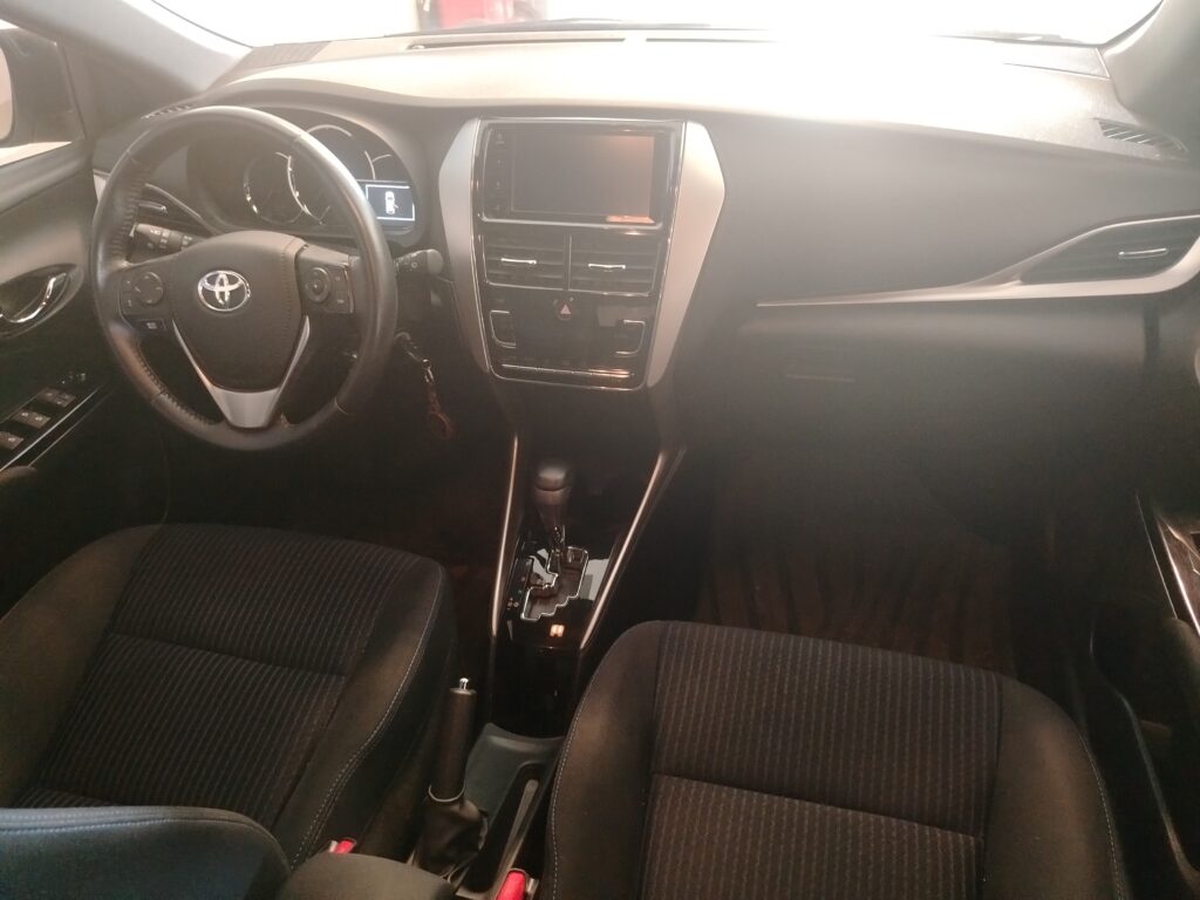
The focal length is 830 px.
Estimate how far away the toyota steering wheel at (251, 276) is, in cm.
94.6
